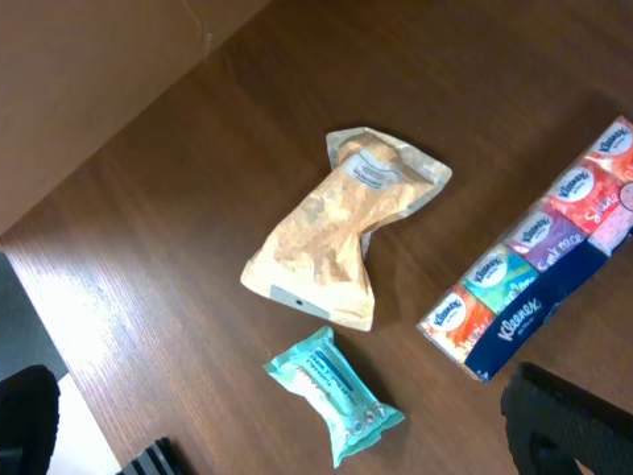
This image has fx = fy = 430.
<question>What's the z-distance of the point at (38, 294) from the camera? Answer in mm.</question>
<answer>525 millimetres</answer>
<question>What's the z-distance of the point at (592, 166) from the camera? Answer in mm.</question>
<answer>391 millimetres</answer>
<question>What's the z-distance of the point at (128, 82) from the camera? Answer in mm.</question>
<answer>517 millimetres</answer>
